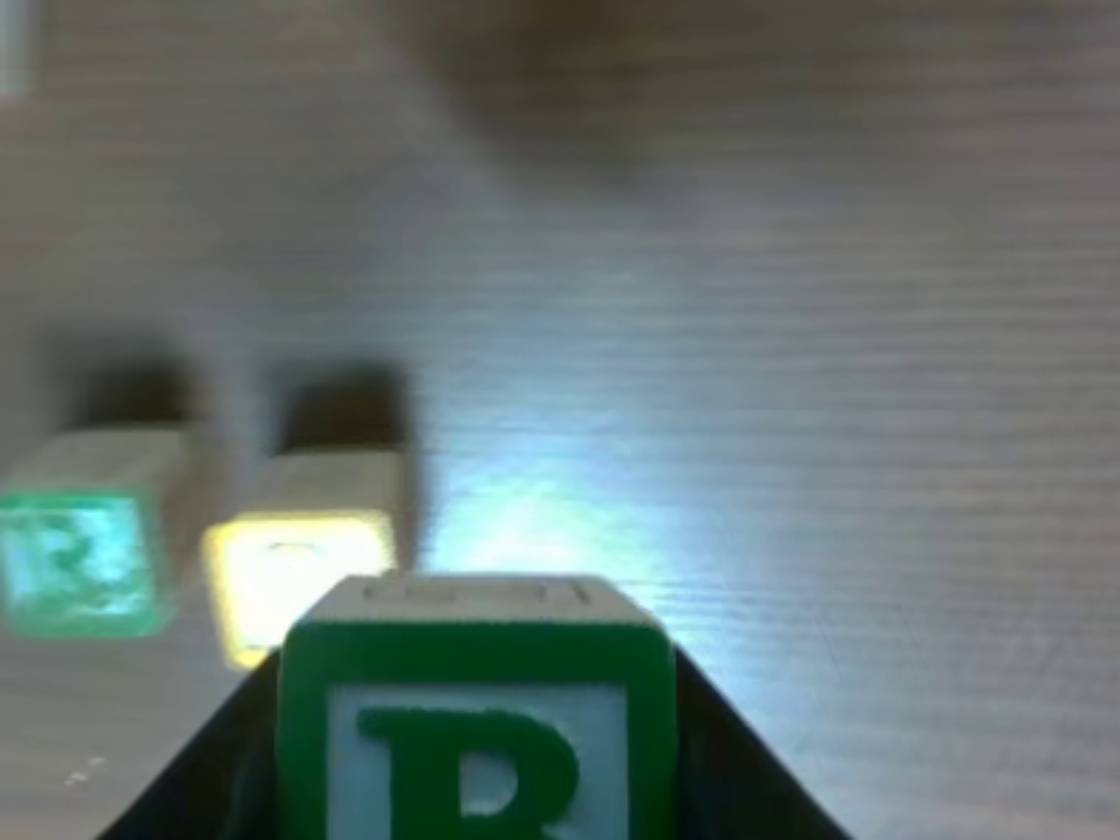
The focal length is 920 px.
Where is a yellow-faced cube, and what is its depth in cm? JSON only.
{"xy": [315, 533], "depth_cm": 15.7}
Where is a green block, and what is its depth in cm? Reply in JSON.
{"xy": [479, 688], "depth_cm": 7.0}
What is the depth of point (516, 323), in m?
0.17
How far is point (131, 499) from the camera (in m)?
0.16
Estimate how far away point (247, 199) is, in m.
0.17
